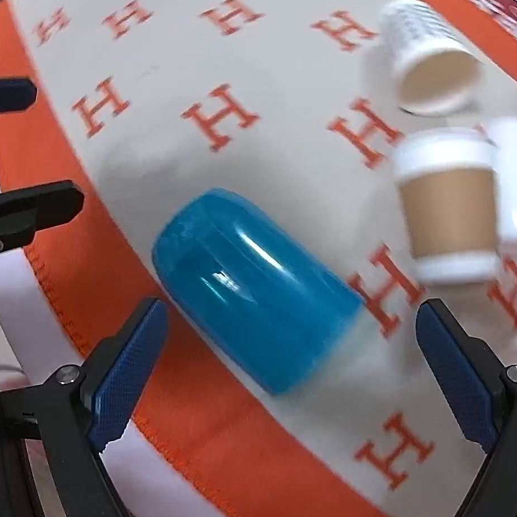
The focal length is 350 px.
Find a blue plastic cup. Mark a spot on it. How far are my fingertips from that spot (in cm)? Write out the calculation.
Where the fingertips would meet: at (293, 308), depth: about 12.9 cm
Blue plastic cup: at (256, 292), depth: about 16.5 cm
Ahead = object depth - fingertip depth = 16.5 - 12.9 = 3.6 cm
Right of the fingertips: about -1.8 cm
Down from the fingertips: about 0.2 cm
Distance = sqrt(ahead^2 + right^2 + down^2) = sqrt(3.6^2 + (-1.8)^2 + 0.2^2) = 4.0 cm
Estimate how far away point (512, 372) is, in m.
0.070
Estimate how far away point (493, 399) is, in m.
0.063
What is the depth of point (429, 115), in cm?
27.2
